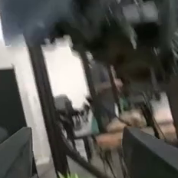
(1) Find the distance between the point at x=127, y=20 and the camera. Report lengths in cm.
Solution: 25.2 cm
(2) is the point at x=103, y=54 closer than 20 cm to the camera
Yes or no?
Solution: No
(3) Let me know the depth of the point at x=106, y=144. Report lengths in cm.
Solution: 180.0 cm
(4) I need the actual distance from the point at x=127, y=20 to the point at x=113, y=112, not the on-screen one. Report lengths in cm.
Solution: 213.2 cm
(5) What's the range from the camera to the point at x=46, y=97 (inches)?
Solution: 29.3 in
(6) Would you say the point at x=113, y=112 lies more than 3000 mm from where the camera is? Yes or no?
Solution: No
